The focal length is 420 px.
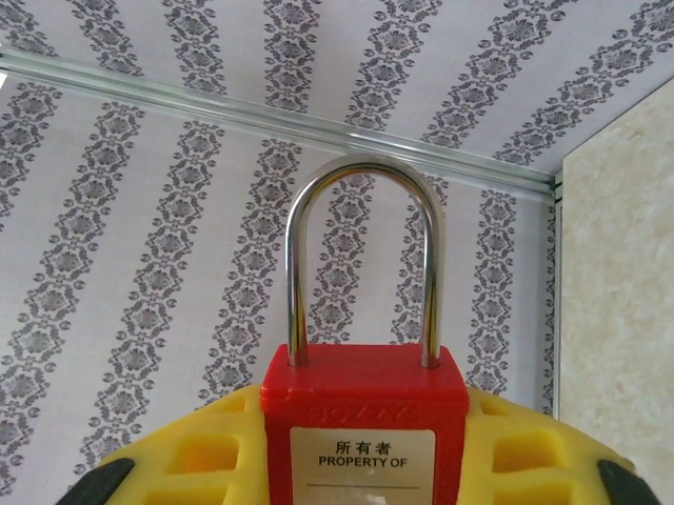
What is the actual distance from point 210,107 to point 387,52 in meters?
0.320

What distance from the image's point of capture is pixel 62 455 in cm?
55.4

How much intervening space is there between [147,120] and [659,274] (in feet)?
2.506

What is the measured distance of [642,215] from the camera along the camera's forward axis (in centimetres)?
50.6

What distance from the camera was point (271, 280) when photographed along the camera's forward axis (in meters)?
0.657

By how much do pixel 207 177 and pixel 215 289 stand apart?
0.190 meters

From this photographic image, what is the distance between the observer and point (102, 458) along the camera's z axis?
1.836 ft

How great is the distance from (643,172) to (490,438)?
594 mm

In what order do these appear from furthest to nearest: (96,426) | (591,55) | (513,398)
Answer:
(513,398) > (96,426) > (591,55)

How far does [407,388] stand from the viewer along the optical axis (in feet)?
0.247

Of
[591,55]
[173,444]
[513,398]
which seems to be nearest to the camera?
[173,444]

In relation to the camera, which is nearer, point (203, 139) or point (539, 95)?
point (539, 95)

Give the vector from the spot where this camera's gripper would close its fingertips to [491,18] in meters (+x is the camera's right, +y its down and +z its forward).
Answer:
(0.178, -0.312, 0.382)

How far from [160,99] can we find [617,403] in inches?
31.24

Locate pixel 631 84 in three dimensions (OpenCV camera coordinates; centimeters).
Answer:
(38.0, -22.3, 52.9)

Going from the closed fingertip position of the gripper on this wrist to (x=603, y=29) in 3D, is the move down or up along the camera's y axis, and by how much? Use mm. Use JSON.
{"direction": "up", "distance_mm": 293}

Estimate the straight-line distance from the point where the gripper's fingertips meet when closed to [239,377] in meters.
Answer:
0.558

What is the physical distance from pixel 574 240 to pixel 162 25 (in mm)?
674

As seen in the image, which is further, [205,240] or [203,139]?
[203,139]

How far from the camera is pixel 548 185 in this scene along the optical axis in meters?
0.752

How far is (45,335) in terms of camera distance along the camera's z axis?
1.925 ft

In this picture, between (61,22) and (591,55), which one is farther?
(61,22)

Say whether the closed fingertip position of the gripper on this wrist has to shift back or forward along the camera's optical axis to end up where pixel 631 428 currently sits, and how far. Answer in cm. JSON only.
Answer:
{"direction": "forward", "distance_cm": 37.0}

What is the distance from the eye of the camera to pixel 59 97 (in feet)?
2.224

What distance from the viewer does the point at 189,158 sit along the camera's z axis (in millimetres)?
687

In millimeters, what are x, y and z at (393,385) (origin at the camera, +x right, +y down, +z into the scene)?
(10, 24, 77)

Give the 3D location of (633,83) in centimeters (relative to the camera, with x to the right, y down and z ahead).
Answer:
(38.1, -22.3, 52.6)
